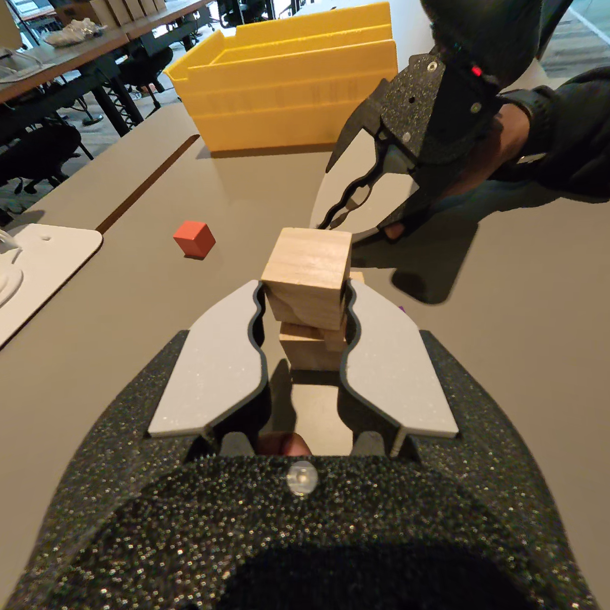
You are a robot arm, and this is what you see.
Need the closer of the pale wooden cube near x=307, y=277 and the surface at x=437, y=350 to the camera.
the surface at x=437, y=350
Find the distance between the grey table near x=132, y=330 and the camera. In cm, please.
22.9cm
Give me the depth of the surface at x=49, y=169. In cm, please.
152.8cm
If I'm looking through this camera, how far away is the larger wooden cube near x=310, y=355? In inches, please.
6.4in
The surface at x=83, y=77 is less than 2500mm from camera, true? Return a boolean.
true
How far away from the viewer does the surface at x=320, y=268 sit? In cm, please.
12.3cm
